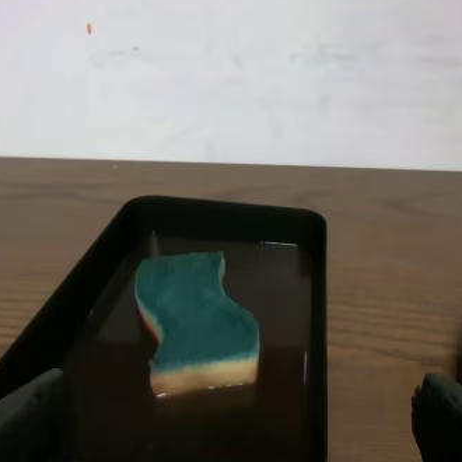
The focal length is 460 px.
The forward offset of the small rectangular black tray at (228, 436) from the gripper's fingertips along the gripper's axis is 116 millimetres.
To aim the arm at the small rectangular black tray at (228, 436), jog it 9 millimetres to the left and 151 millimetres down.
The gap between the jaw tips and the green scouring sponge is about 212 millimetres.
